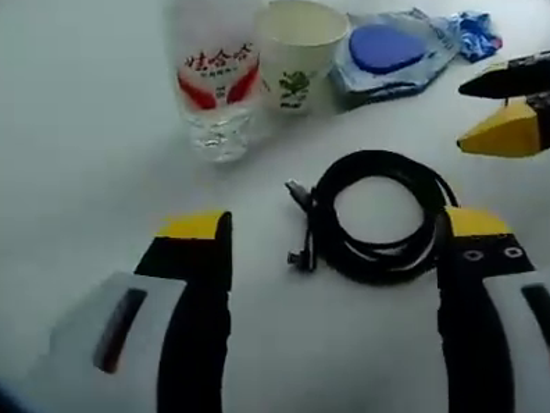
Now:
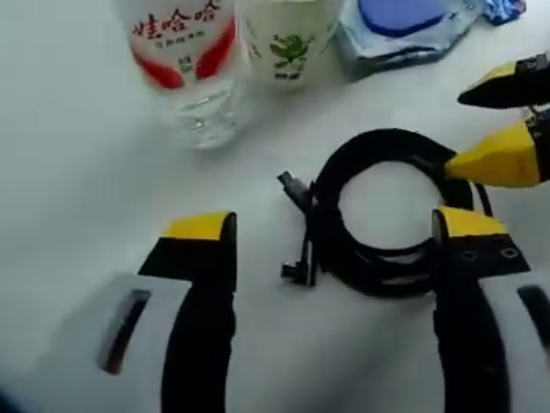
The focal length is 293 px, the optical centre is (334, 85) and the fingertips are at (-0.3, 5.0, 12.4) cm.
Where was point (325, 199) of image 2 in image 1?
[323, 201]
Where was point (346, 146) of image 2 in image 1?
[340, 162]
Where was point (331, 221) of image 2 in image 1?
[328, 220]
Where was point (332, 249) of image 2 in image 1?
[329, 243]
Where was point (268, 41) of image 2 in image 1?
[278, 76]
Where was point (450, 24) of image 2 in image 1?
[429, 62]
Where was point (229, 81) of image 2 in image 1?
[249, 107]
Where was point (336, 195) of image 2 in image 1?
[332, 200]
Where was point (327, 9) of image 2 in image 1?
[325, 50]
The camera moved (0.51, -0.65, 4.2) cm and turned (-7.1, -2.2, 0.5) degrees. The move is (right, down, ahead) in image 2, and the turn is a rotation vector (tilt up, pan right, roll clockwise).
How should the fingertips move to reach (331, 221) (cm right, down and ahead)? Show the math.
Match in image 1: (328, 220)
Lens distortion: small
Without the rotation = (328, 220) rotated by (7.1, 2.2, -0.5) degrees = (340, 178)
Disparity in y = 178 - 221 = -43 px
Pixels from centre = 178 - 85 = 93 px
Depth = (focal length · move down - pixels from centre · move ahead) / disparity = (293 · (-0.65) - 93 · 4.2) / (-43) = (-190.45 - 390.6) / (-43) = -581.05 / (-43) = 13.5 cm
Right of the camera ≈ -0.2 cm
Down from the camera ≈ 6.8 cm
From the fingertips = (right, down, depth) - fingertips = (-0.2, 6.8, 13.5) - (-0.3, 5.0, 12.4) = (0.1, 1.8, 1.1) cm
Between the fingers? maybe
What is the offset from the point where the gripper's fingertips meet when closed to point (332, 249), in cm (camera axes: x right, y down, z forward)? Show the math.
Match in image 1: (329, 243)
Lens distortion: large, but it has little effect on this depth
Without the rotation = (329, 243) rotated by (7.1, 2.2, -0.5) degrees = (341, 199)
Disparity in y = 199 - 249 = -50 px
Pixels from centre = 199 - 85 = 114 px
Depth = (focal length · move down - pixels from centre · move ahead) / disparity = (293 · (-0.65) - 114 · 4.2) / (-50) = (-190.45 - 478.8) / (-50) = -669.25 / (-50) = 13.4 cm
Right of the camera ≈ -0.1 cm
Down from the camera ≈ 8.5 cm
From the fingertips = (right, down, depth) - fingertips = (-0.1, 8.5, 13.4) - (-0.3, 5.0, 12.4) = (0.2, 3.5, 1.0) cm
Between the fingers? no
